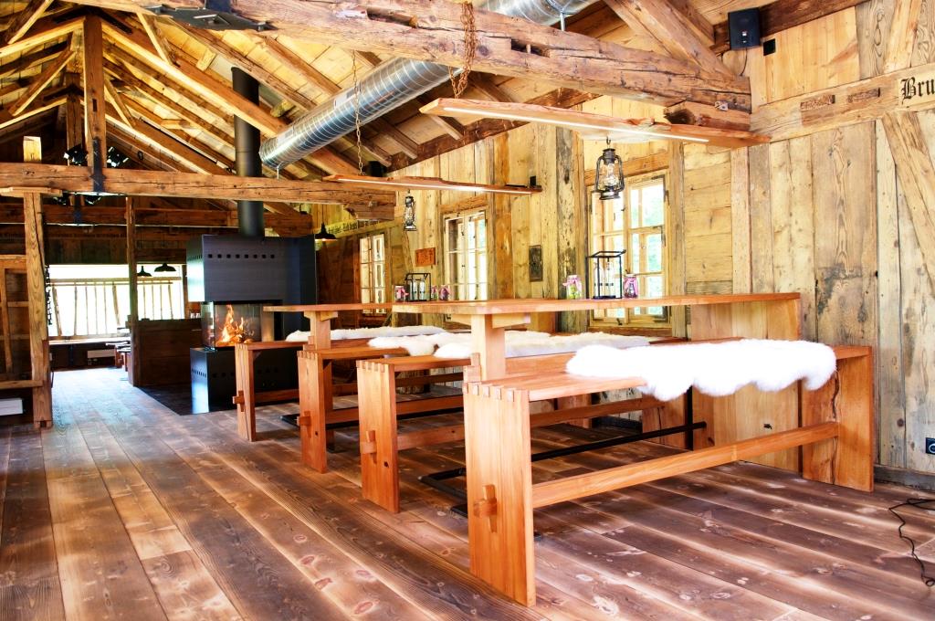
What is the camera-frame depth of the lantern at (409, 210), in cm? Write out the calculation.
Edges: (408, 194), (410, 231)
Physical size across the view ≈ 31.3 cm
Apparent size = √((410 - 408)² + (231 - 194)²) = 37 px
Focal length ≈ 650 px
Depth = focal length × physical size / apparent size = 650 × 31.3 / 37 = 549.9 cm
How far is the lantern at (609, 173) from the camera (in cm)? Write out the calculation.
Edges: (608, 139), (607, 200)
Physical size across the view ≈ 33.5 cm
Apparent size = √((608 - 607)² + (200 - 139)²) = 61 px
Depth = focal length × physical size / apparent size = 650 × 33.5 / 61 = 357.0 cm
